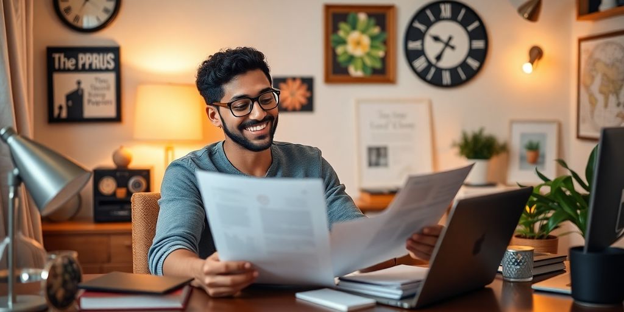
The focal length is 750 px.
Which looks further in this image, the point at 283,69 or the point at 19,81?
the point at 283,69

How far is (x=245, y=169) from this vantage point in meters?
2.26

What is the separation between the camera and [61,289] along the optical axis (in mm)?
1415

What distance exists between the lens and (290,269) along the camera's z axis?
1.52 metres

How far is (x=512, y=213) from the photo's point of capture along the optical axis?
5.37 feet

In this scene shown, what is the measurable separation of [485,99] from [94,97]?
7.40 feet

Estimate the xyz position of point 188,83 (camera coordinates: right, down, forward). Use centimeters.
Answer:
(-69, -40, 418)

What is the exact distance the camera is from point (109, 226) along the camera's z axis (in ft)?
12.4

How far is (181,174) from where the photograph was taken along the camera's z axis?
210 centimetres

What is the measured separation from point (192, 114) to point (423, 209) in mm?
2570

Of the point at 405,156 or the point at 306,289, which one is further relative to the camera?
the point at 405,156

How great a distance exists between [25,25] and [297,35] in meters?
1.45

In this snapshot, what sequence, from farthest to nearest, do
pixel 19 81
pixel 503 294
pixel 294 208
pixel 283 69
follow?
pixel 283 69 → pixel 19 81 → pixel 503 294 → pixel 294 208

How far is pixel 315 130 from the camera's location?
14.1 feet

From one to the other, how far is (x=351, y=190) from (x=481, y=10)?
4.27 feet

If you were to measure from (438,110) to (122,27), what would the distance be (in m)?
1.87

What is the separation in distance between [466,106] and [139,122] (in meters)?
1.89

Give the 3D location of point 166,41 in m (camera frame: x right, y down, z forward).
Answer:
(-0.82, -0.64, 4.18)

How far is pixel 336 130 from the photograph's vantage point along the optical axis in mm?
4336

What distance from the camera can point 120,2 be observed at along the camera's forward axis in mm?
4133

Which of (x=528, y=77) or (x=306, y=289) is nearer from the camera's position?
(x=306, y=289)

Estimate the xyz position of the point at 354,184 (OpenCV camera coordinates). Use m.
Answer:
(0.25, 0.16, 4.34)

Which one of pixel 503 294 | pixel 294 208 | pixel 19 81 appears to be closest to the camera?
pixel 294 208
